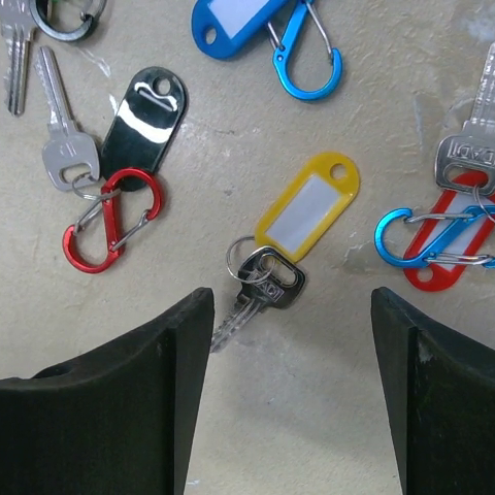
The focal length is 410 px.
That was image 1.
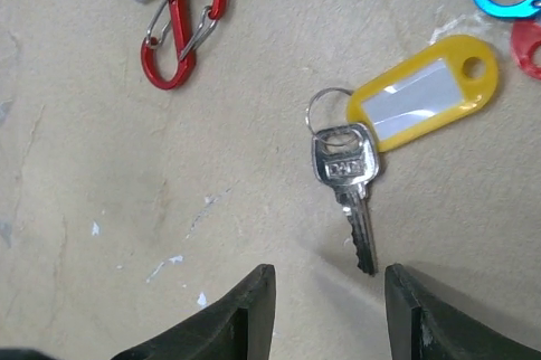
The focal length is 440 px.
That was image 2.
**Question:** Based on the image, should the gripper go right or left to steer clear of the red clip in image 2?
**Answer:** right

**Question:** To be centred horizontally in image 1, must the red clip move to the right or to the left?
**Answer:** right

